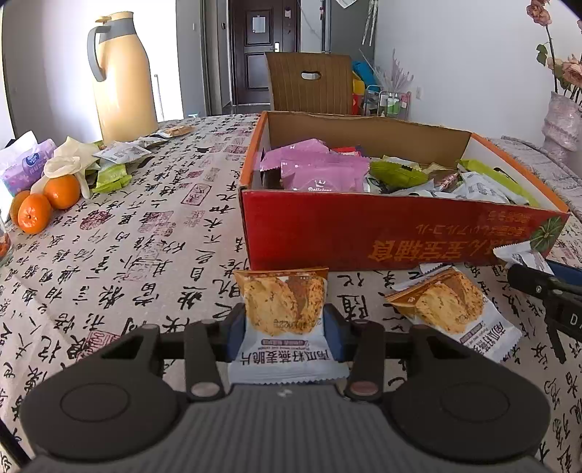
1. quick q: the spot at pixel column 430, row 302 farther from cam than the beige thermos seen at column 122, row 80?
no
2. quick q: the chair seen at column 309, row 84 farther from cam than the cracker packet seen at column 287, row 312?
yes
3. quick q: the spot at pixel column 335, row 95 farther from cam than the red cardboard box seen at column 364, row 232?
yes
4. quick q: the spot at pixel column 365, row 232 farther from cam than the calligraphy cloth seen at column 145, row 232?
no
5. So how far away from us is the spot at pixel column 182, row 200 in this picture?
28.5 centimeters
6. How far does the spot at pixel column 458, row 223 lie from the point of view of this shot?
16.7 centimeters
